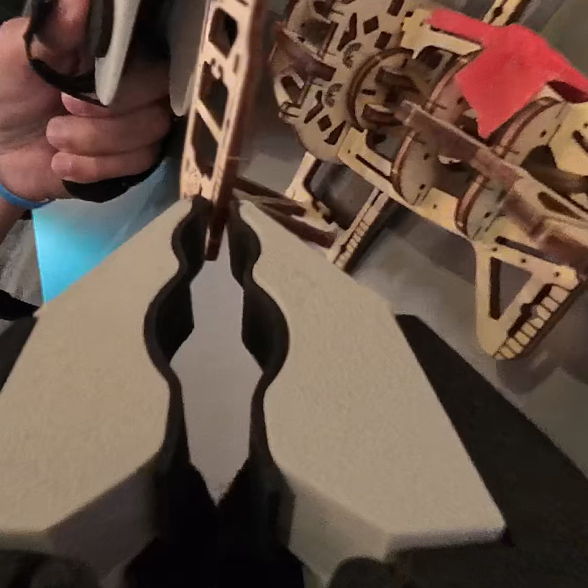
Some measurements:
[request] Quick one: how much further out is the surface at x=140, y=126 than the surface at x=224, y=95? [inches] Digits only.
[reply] 4.3
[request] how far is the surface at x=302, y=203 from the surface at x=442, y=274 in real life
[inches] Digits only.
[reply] 2.1
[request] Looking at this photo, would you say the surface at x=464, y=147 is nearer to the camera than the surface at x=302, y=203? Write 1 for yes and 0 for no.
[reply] 1
